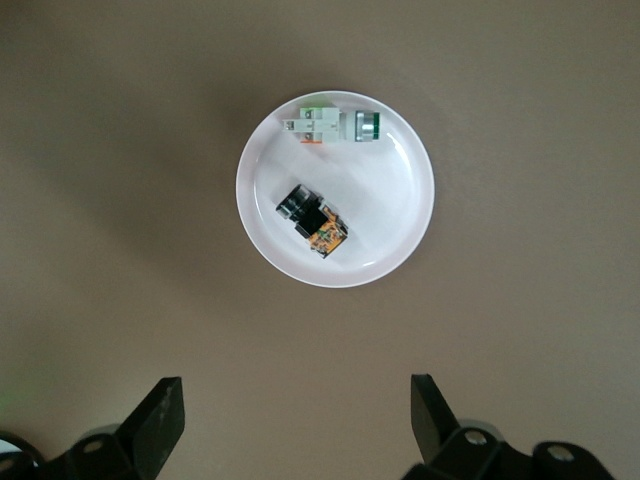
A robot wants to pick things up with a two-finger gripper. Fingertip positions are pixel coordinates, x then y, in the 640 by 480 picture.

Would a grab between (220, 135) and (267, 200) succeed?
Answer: No

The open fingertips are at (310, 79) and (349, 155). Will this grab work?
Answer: Yes

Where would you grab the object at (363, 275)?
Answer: [[288, 81], [337, 160]]

